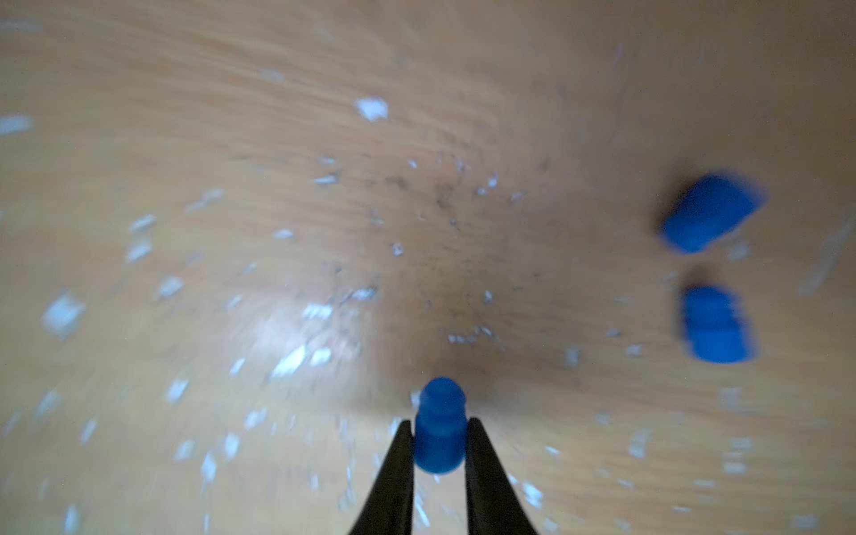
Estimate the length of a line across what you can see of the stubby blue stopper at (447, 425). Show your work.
Physical size ≈ 1.5 cm
Opposite edges: (415, 424), (466, 427)
Size in pixels = √((466 − 415)² + (427 − 424)²) = 51 px
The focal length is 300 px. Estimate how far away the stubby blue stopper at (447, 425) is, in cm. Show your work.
Depth = focal length × physical size / size in pixels = 300 × 1.5 / 51 = 8.8 cm
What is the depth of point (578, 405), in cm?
11.0
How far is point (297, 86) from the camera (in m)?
0.086
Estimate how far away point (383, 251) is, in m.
0.096
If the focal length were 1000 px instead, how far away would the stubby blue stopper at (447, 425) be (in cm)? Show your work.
Depth = focal length × physical size / size in pixels = 1000 × 1.5 / 51 = 29.4 cm
